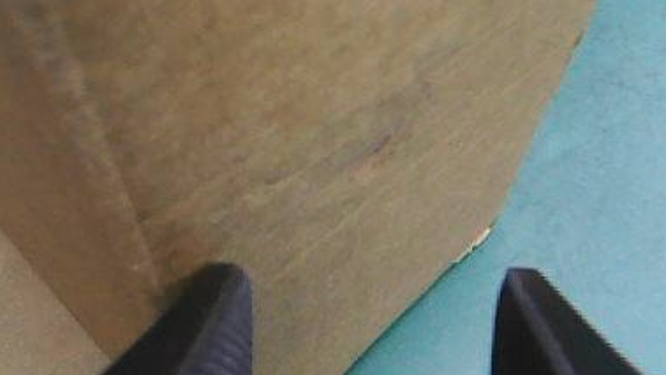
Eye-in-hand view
[INFO] L/R of the brown cardboard box at (270, 48) w.r.t. gripper: Left.
